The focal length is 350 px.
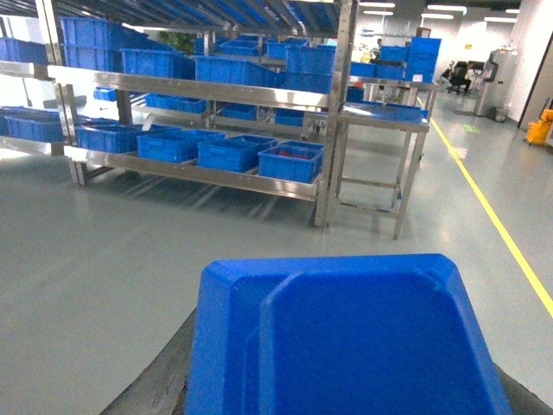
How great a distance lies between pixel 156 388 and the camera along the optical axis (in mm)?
65

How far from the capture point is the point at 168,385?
0.065 metres

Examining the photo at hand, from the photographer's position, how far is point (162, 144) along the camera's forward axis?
7.615 ft

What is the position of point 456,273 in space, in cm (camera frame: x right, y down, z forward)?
(3.4, 1.1, 6.8)

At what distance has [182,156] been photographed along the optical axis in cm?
238.2

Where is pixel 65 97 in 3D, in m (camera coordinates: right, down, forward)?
(-1.557, -0.847, 2.473)

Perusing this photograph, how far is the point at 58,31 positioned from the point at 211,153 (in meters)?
1.348

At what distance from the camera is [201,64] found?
6.863ft

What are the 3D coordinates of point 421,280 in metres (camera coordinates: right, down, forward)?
(0.024, 0.012, 0.062)

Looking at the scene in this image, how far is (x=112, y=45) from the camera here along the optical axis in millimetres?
2189

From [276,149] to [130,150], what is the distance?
1052 mm

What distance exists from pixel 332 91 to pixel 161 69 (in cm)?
103.9

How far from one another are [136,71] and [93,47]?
1.063 ft

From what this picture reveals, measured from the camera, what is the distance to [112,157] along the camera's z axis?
7.991ft

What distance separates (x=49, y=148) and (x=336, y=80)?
2133mm

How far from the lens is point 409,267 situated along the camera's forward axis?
0.208 ft

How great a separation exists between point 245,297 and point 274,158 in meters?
2.146

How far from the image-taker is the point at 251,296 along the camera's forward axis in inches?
2.64
